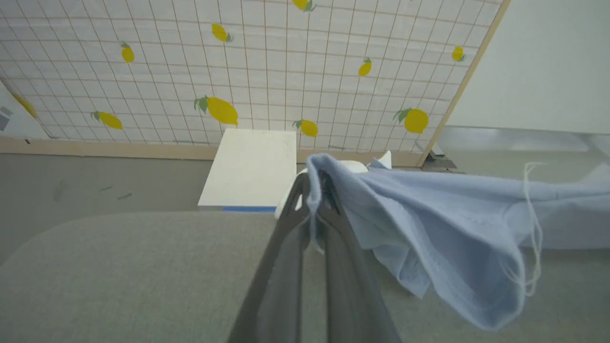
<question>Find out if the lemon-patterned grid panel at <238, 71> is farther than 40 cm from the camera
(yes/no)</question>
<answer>yes</answer>
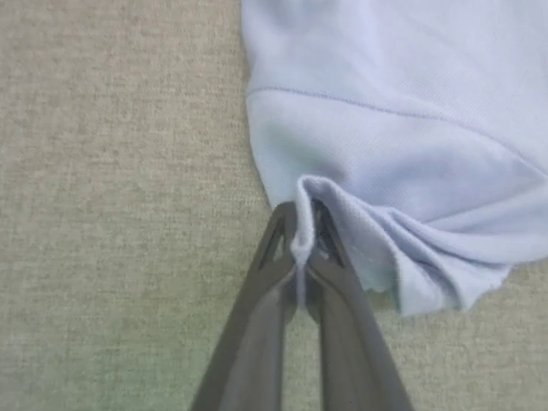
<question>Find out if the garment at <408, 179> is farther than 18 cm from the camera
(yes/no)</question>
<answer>no</answer>
